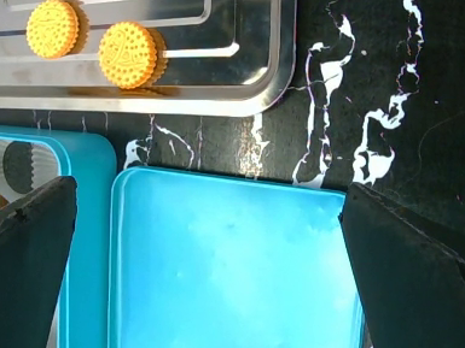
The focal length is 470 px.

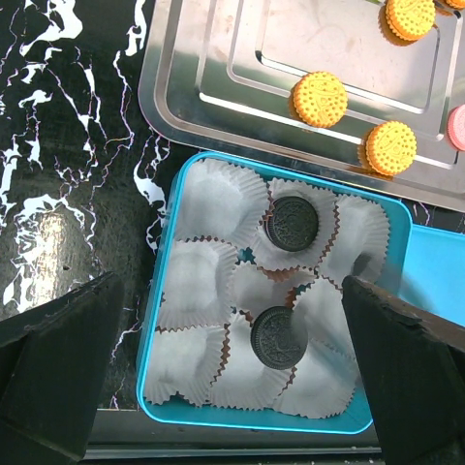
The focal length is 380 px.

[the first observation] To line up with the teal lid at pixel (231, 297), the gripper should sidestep right.
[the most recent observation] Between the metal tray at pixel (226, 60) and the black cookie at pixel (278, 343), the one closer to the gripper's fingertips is the black cookie.
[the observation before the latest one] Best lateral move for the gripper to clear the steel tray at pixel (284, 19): left.
